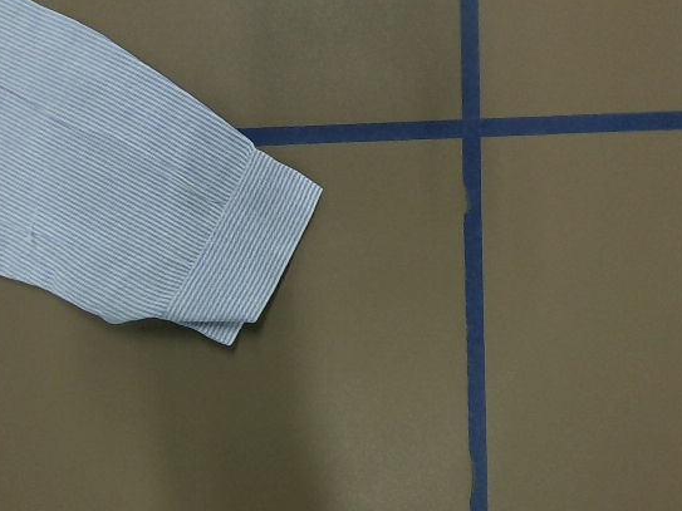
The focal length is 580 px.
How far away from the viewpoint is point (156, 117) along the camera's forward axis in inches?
12.57

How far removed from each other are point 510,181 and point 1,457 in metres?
0.329

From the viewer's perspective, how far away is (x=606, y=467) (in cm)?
32.5

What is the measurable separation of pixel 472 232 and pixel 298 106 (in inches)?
4.70

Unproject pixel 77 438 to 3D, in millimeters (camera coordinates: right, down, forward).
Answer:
(-151, 105, 327)

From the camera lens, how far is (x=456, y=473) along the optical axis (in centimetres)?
32.6

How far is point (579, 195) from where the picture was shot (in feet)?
1.057

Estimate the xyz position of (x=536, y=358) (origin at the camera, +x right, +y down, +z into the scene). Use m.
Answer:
(0.109, 0.057, 0.325)

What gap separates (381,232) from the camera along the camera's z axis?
324 millimetres

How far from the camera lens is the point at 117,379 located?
0.327 meters

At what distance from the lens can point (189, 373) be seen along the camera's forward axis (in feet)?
1.074

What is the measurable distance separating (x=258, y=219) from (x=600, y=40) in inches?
8.27

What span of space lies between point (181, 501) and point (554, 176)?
0.913ft

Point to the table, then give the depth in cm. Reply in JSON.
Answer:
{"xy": [239, 471], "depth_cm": 32.7}

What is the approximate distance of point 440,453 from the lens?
32.6 centimetres
